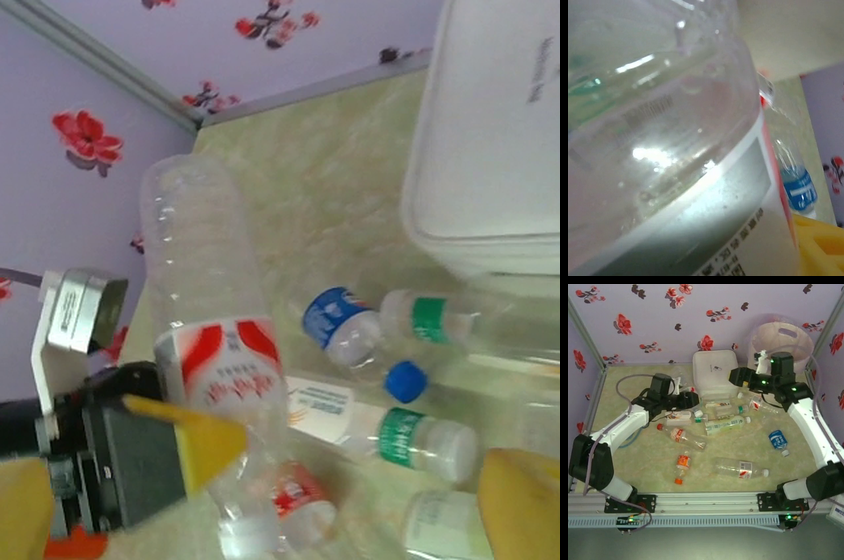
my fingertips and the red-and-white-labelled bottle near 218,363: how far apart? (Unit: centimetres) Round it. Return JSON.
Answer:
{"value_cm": 18}
